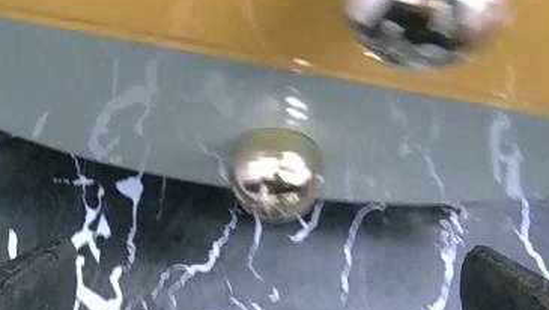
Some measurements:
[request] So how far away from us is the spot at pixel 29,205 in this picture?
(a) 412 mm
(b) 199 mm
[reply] (b)
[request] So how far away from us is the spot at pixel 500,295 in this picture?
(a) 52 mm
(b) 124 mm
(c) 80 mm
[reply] (b)
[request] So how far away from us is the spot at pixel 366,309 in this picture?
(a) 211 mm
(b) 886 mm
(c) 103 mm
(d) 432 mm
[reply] (a)
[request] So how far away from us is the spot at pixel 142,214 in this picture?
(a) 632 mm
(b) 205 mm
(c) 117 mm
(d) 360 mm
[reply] (b)
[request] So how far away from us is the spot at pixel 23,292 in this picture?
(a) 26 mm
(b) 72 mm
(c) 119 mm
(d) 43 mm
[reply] (c)
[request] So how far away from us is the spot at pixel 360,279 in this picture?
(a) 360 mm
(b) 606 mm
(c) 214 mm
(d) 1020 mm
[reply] (c)
